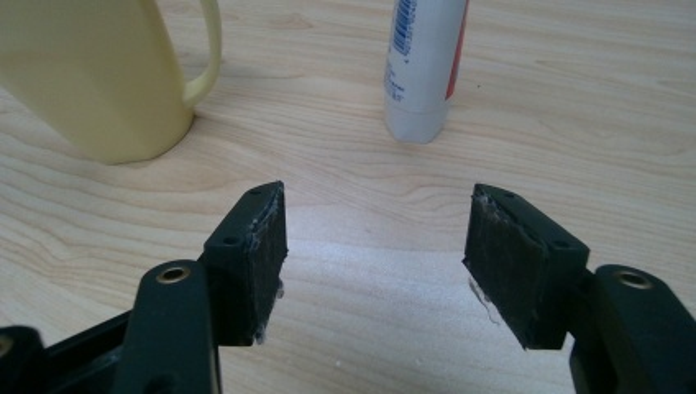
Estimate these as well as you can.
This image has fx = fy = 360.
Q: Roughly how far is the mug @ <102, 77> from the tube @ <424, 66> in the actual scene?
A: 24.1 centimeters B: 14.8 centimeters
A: B
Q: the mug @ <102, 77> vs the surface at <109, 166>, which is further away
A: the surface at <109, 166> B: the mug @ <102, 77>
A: A
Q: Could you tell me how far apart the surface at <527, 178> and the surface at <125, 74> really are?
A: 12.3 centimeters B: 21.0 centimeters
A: B
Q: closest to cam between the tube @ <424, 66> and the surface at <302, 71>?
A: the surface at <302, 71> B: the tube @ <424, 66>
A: B
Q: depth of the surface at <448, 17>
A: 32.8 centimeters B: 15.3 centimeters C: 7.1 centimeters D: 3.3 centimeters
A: B
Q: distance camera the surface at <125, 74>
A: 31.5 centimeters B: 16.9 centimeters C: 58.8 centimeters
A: B
